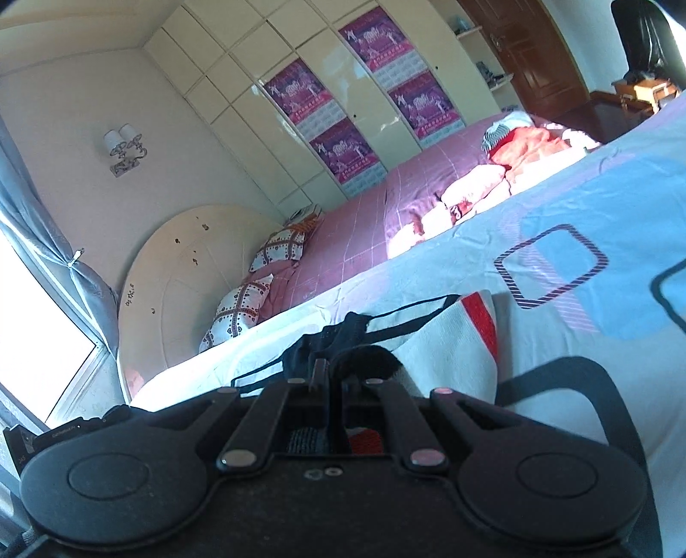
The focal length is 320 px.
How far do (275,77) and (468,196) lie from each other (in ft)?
6.468

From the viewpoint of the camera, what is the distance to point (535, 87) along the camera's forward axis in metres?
2.112

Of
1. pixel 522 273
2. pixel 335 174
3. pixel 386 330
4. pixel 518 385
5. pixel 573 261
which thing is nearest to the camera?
pixel 518 385

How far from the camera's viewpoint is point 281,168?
251.9 centimetres

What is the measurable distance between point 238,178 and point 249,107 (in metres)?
0.615

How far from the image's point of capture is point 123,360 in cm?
113.0

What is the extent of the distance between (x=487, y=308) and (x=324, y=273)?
3.944 feet

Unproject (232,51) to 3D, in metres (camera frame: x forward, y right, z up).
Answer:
(1.945, -0.830, 1.977)

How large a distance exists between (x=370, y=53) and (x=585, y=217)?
2364 millimetres

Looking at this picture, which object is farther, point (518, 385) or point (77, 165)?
point (77, 165)

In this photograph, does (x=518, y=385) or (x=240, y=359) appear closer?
(x=518, y=385)

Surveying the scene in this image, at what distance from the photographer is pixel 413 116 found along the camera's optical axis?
7.078 ft

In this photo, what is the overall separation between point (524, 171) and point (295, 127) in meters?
1.927

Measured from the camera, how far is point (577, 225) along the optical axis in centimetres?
27.8

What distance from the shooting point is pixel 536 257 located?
0.977ft

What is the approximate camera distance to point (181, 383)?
2.336 feet

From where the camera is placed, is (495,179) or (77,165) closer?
(495,179)

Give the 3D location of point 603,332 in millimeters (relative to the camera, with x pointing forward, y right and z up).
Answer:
(187, 215, -30)

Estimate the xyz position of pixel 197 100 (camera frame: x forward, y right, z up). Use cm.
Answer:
(220.8, -118.7, 168.4)

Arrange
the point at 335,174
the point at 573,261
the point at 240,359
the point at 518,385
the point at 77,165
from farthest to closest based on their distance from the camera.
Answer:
the point at 335,174 → the point at 77,165 → the point at 240,359 → the point at 573,261 → the point at 518,385

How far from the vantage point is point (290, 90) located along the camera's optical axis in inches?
84.09

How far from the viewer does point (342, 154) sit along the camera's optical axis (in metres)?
2.407

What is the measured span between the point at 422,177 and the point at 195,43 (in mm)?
2277
